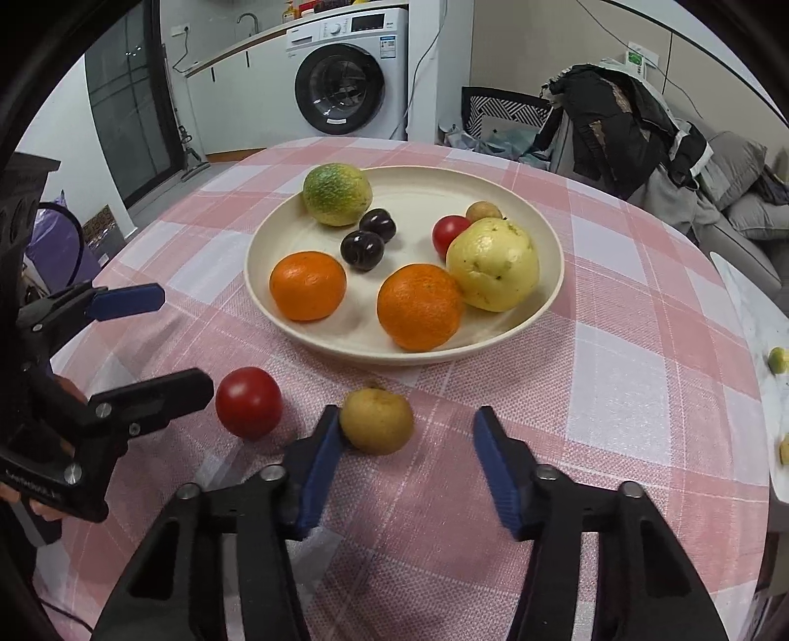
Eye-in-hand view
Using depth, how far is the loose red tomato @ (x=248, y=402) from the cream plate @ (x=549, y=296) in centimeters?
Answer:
14.0 cm
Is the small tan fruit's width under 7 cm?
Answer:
yes
